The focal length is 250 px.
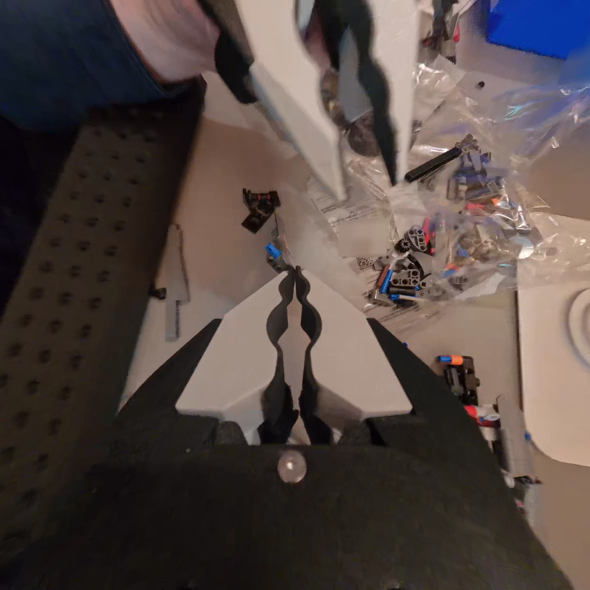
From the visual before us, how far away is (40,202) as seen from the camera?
0.30 meters

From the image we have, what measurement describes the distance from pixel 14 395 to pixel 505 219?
1.346 ft

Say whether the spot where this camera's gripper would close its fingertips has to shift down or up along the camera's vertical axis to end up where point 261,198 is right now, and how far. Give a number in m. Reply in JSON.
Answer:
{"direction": "up", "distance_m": 0.078}

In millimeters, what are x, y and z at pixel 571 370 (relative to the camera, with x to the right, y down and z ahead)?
(242, 66, 216)

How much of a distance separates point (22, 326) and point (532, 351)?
1.355ft

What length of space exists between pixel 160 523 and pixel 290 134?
0.426 ft

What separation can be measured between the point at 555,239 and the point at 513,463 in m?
0.22

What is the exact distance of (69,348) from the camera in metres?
0.18

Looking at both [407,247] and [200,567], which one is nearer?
[200,567]

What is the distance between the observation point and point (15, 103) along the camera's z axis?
23.8 centimetres

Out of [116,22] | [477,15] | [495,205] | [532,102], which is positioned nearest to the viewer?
[116,22]

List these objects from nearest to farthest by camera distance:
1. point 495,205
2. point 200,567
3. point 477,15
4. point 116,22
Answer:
point 200,567 < point 116,22 < point 495,205 < point 477,15

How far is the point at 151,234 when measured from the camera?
0.21 m

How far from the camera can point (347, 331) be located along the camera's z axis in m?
0.09

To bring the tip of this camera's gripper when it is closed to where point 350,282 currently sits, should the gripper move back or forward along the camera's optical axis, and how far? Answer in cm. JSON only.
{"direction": "forward", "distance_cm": 7.5}

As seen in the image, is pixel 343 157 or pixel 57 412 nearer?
pixel 57 412

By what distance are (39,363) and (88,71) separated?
0.760ft

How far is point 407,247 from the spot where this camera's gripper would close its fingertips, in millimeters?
134

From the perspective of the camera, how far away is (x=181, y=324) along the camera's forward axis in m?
0.21

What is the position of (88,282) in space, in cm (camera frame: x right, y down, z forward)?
(-16.0, -1.0, 19.2)

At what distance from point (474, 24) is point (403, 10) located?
14.11 inches

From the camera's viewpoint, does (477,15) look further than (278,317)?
Yes

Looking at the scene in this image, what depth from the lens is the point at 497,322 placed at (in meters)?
0.23

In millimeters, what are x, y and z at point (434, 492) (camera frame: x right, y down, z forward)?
(26, 37, 46)

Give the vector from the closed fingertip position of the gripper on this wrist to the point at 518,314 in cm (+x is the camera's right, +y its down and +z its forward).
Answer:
(20.4, 3.3, 7.4)

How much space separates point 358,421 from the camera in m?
0.06

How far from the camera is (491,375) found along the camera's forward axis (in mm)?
215
